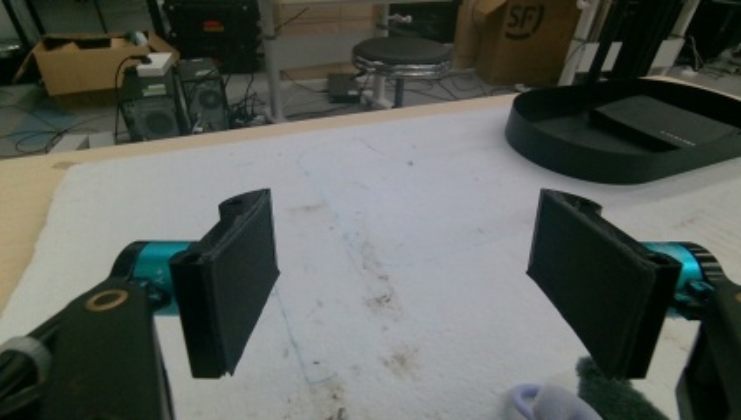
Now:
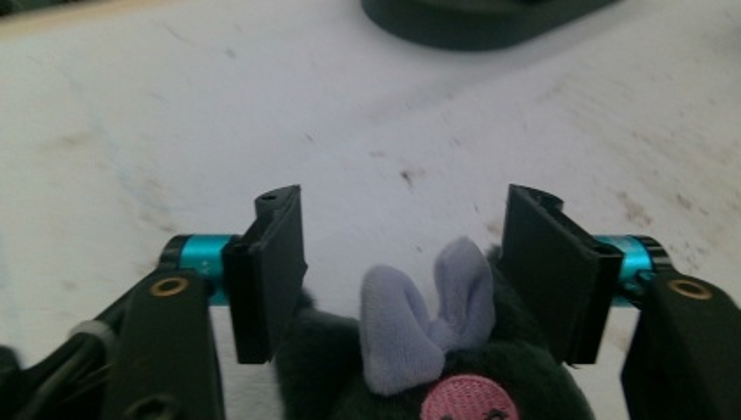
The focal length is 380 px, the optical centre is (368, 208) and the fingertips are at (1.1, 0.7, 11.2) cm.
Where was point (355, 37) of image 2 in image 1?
[505, 162]
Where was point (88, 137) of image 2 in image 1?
[320, 207]
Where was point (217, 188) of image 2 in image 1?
[415, 255]
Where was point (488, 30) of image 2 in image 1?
[621, 168]
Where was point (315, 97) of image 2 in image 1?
[480, 201]
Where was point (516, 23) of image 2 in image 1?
[645, 165]
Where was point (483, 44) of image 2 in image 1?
[615, 179]
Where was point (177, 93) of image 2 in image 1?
[376, 186]
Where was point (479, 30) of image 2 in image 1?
[613, 167]
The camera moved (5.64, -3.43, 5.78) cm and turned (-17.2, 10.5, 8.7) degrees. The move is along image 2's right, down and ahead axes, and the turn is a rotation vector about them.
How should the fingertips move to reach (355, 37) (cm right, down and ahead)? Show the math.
In image 1: (505, 162)
Lens distortion: small
Corrected for the turn = (505, 162) rotated by (17.2, -10.5, -8.7) degrees = (421, 27)
Parallax in x = 421 - 355 = 66 px
Pixels from centre = 421 - 368 = 53 px
Depth = (focal length * move right - pixels from centre * move ahead) / parallax = (380 * 5.64 - 53 * 5.78) / 66 = (2143.2 - 306.34) / 66 = 1836.86 / 66 = 27.8 cm
Right of the camera = (x - centre x) * depth / focal length = (355 - 368) * 27.8 / 380 = -1.0 cm
Down from the camera = (y - centre y) * depth / focal length = (37 - 208) * 27.8 / 380 = -12.5 cm
From the fingertips = (right, down, depth) - fingertips = (-1.0, -12.5, 27.8) - (1.1, 0.7, 11.2) = (-2.1, -13.2, 16.6) cm
If I closed now, would that point be between the fingertips? no
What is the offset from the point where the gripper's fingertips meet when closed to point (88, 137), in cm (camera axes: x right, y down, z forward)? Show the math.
In image 1: (320, 207)
Lens distortion: small
Corrected for the turn = (320, 207) rotated by (17.2, -10.5, -8.7) degrees = (234, 101)
Parallax in x = 234 - 88 = 146 px
Pixels from centre = 234 - 368 = -134 px
Depth = (focal length * move right - pixels from centre * move ahead) / parallax = (380 * 5.64 - (-134) * 5.78) / 146 = (2143.2 - (-774.52)) / 146 = 2917.72 / 146 = 20.0 cm
Right of the camera: about -14.9 cm
Down from the camera: about -3.8 cm
From the fingertips = (right, down, depth) - fingertips = (-14.9, -3.8, 20.0) - (1.1, 0.7, 11.2) = (-16.0, -4.5, 8.8) cm
If I closed now, would that point be between the fingertips? no
